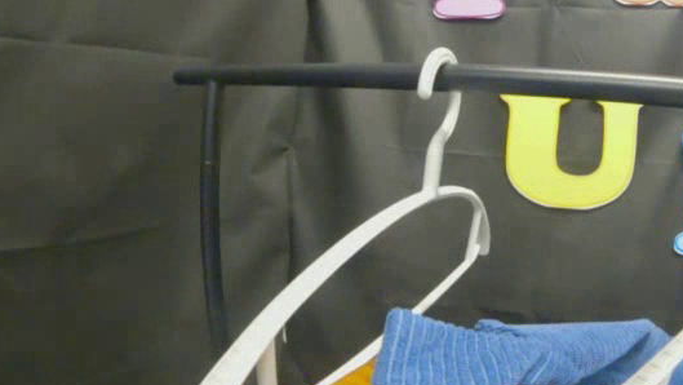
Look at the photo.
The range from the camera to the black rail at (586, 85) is 19.9 cm.
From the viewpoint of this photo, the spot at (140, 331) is 78.6 cm away.
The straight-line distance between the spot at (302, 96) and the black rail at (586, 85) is 95.1 cm.
